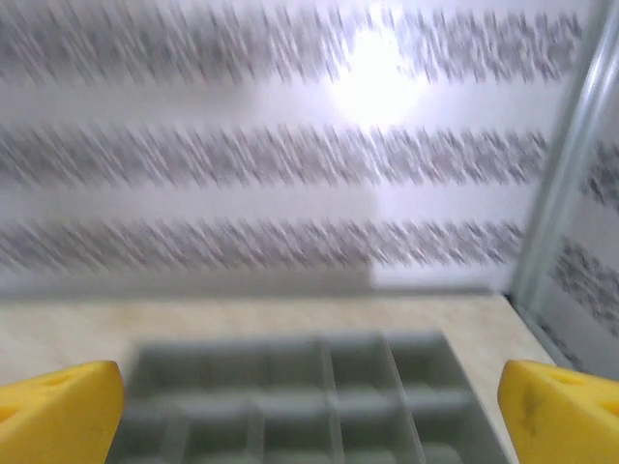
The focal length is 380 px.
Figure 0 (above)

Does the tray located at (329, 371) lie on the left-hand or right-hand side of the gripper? Right
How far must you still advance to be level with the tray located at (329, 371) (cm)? Approx. 18.6 centimetres
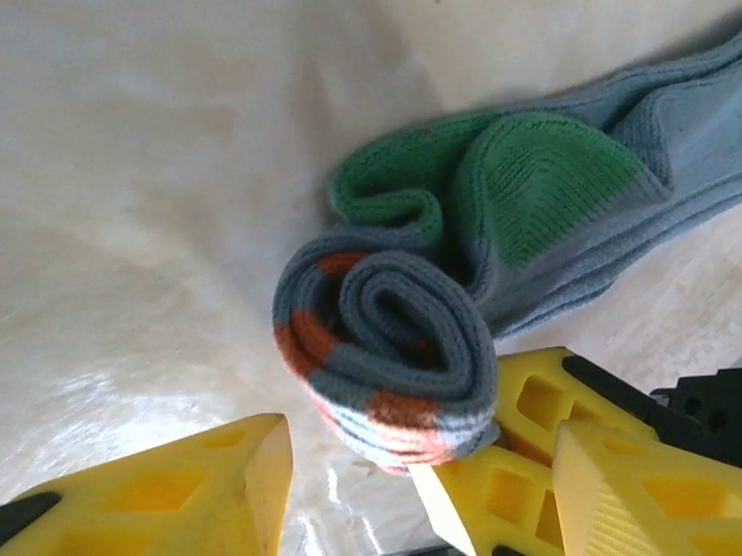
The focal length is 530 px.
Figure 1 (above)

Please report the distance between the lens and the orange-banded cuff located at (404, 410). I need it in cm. Approx. 8.4 centimetres
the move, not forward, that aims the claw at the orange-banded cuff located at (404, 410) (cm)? Left by 0.3 centimetres, up by 1.2 centimetres
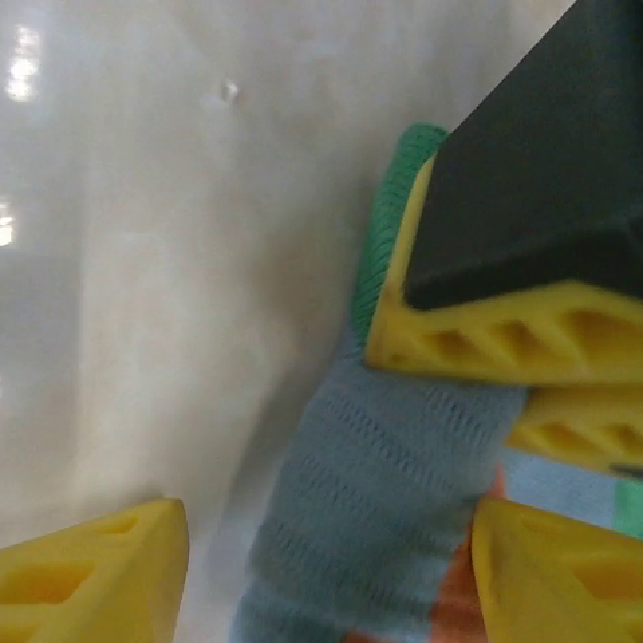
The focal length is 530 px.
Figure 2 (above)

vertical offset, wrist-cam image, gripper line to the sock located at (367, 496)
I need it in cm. Up by 0.6 centimetres
